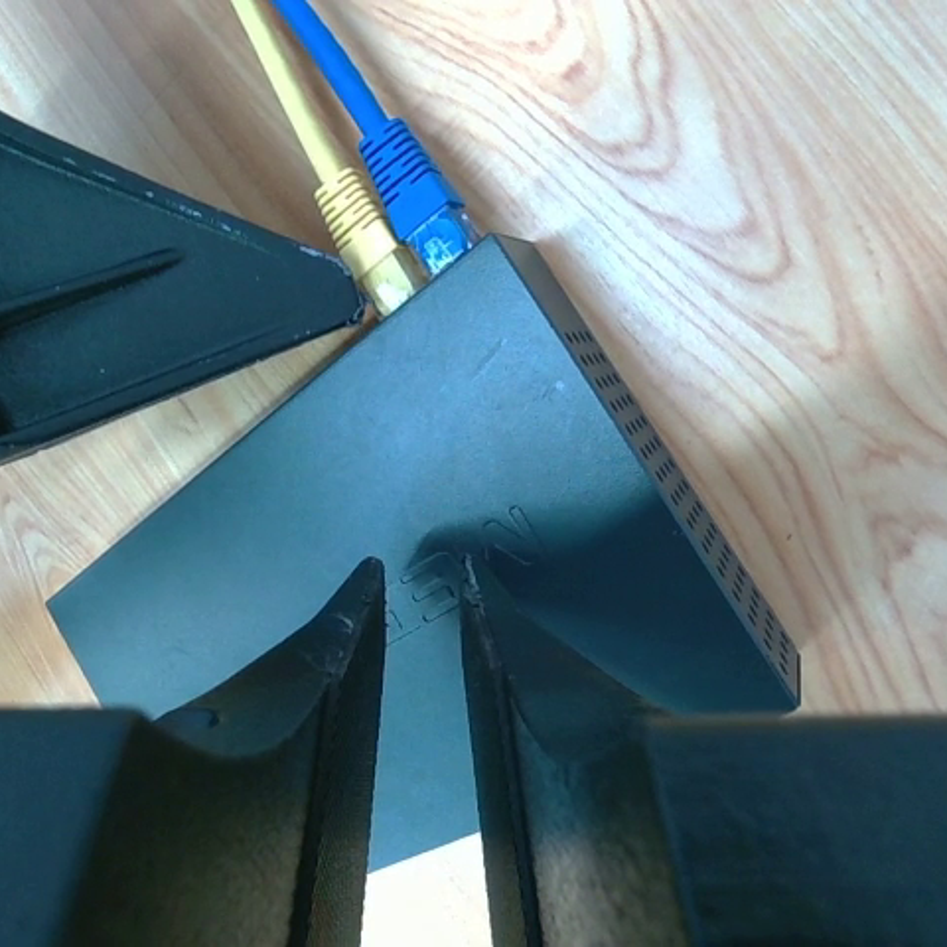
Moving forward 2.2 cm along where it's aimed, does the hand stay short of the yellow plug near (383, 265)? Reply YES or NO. YES
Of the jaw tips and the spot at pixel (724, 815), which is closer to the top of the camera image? The jaw tips
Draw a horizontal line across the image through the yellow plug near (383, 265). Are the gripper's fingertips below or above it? Below
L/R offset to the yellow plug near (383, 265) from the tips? Left: 0.8 cm
